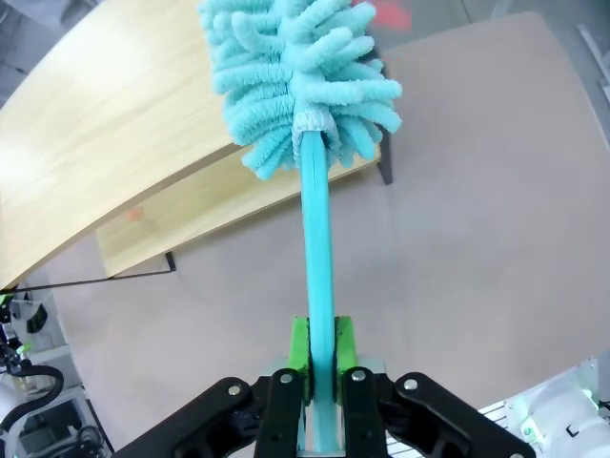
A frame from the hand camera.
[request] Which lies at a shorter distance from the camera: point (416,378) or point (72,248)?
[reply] point (416,378)
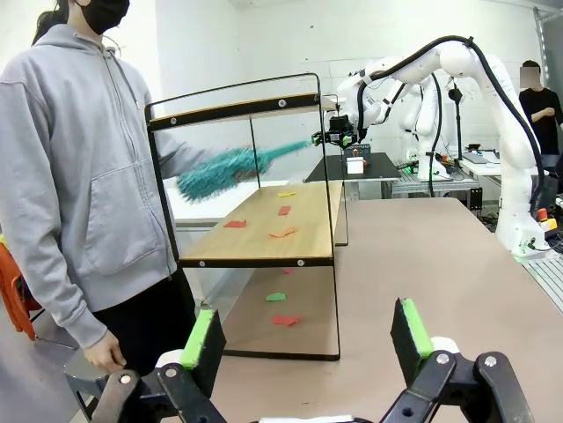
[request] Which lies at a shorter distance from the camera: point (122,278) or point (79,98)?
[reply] point (79,98)
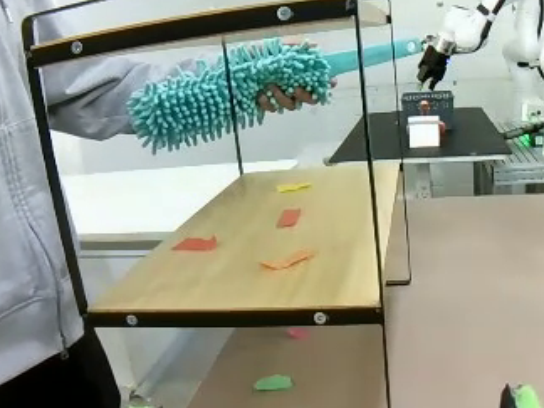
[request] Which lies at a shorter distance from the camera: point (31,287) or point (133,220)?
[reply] point (31,287)
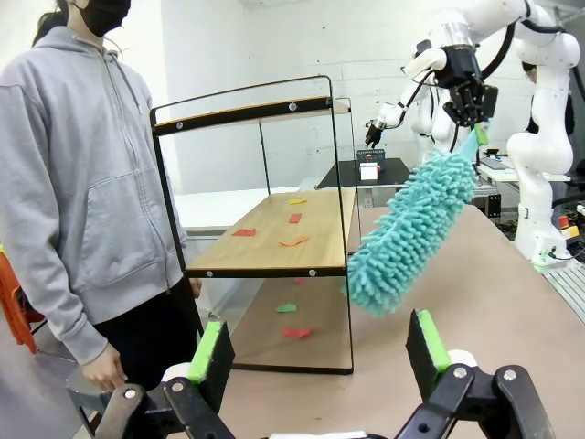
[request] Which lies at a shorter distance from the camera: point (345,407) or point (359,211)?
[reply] point (345,407)
